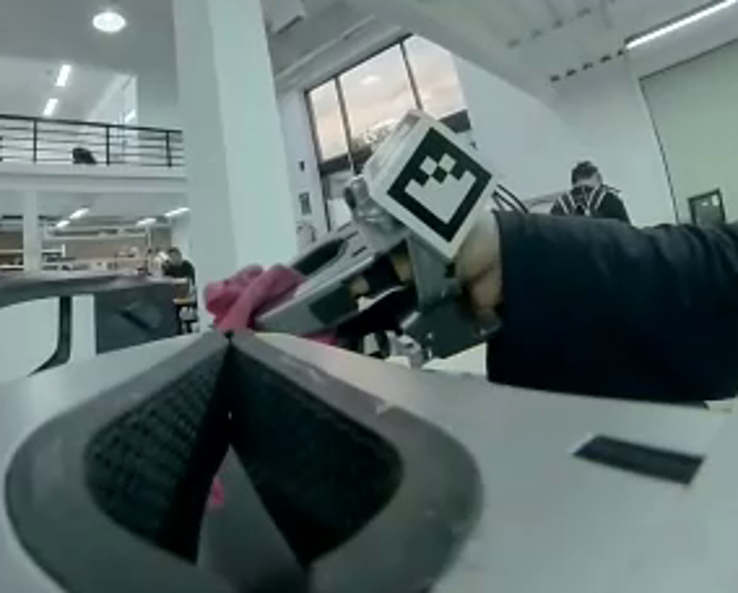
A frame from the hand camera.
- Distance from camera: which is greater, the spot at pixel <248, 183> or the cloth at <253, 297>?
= spot at pixel <248, 183>
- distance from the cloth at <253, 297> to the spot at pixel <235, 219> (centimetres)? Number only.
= 76.0
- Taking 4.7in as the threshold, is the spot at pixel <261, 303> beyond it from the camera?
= yes
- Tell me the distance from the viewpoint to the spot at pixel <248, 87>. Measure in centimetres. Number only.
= 97.3
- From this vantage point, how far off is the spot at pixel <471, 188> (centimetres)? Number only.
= 24.2
